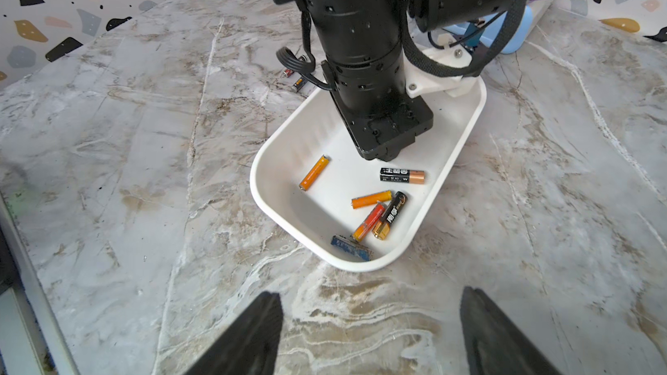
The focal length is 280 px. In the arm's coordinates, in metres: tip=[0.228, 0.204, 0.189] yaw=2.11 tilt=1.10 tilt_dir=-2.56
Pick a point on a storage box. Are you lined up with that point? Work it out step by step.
Storage box: at (279, 157)
Spot straight below the gripper: (388, 340)
Error right in the image ≈ -0.110 m
Error up in the image ≈ 0.146 m
Image right, in the arm's axes = (cos(yaw), sin(yaw)) = (cos(2.11), sin(2.11)) = (-0.513, 0.858)
Image up, in the arm's axes = (-sin(yaw), cos(yaw)) = (-0.858, -0.513)
Move = error right · image right + error up · image up = -0.110 · (-0.513, 0.858) + 0.146 · (-0.858, -0.513) = (-0.069, -0.169) m
New position = tip + move = (0.228, 0.204) + (-0.069, -0.169) = (0.159, 0.035) m
Distance to move = √((-0.069)² + (-0.169)²) = 0.183 m
Lined up (within 0.02 m)? 0.183 ≥ 0.02, so no
